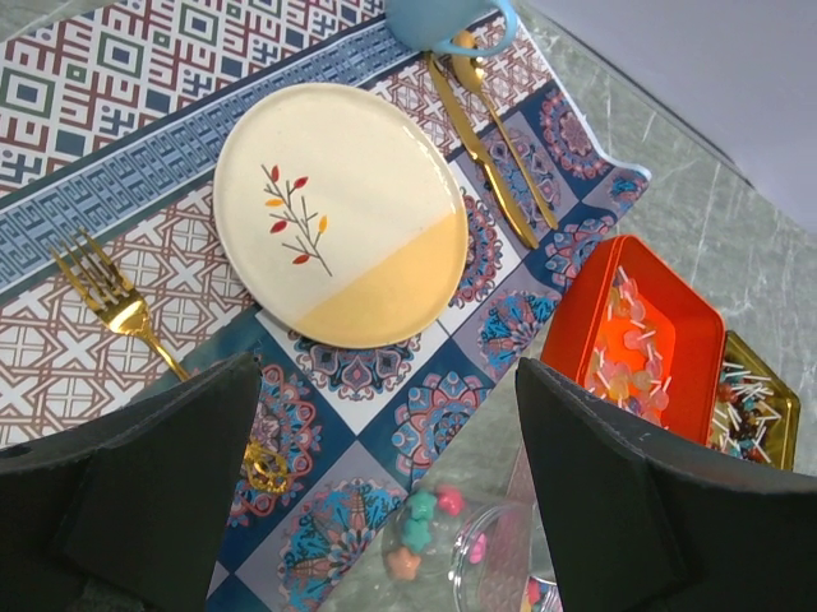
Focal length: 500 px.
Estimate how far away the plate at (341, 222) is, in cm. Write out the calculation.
Actual size: about 20.6 cm
Edges: (251, 108), (428, 325)
Apparent size = sqrt((428 - 251)^2 + (325 - 108)^2) = 280 px
Depth = focal length * actual size / apparent size = 500 * 20.6 / 280 = 36.8 cm
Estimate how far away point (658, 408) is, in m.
0.538
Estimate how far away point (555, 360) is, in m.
0.455
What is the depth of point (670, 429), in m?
0.526
